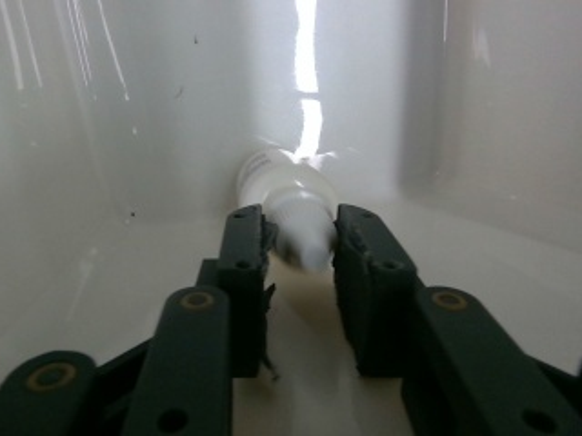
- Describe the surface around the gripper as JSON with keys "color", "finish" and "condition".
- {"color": "white", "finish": "glossy", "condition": "a few scratches and dark specks"}
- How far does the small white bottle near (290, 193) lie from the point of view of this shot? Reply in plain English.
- It's 0.12 m away.
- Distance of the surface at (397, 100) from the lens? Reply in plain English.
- 0.18 m, roughly.
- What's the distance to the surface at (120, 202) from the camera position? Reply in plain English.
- Somewhere near 0.16 m.
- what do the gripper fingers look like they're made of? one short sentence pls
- They look like dark, rigid plastic.
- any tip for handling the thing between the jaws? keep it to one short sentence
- Close the jaws gently and evenly so the rounded bottle doesn't slip or get squeezed.
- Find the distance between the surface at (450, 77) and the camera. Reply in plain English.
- Depth: 0.17 m.
